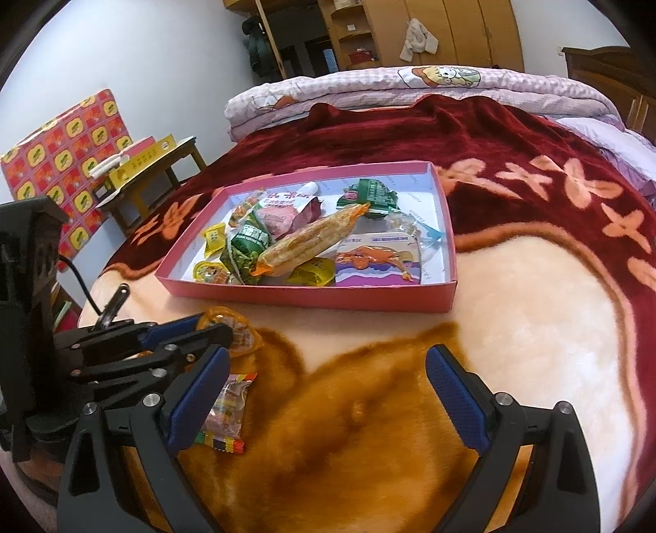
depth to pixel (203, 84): 1.523 meters
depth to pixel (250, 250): 0.197 meters
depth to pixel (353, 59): 2.037 meters
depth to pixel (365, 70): 0.766 meters
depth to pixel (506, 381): 0.113 meters
